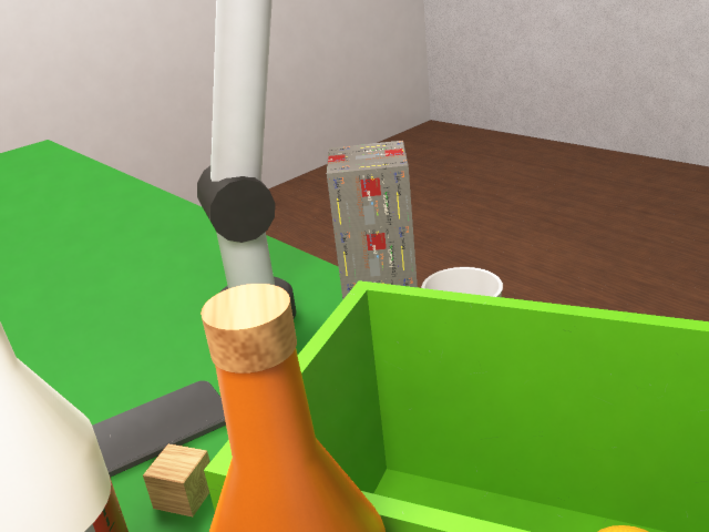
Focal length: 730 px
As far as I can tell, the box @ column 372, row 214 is 657 millimeters from the camera.
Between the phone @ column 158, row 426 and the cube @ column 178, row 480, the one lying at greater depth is the phone.
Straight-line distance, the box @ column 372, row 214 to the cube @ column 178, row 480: 276 millimeters.
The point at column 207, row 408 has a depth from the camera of 678 millimeters.
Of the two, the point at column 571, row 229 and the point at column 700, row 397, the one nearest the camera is the point at column 700, row 397.
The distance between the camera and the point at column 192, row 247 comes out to 1018 millimeters.
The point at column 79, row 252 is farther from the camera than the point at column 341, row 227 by 383 millimeters.
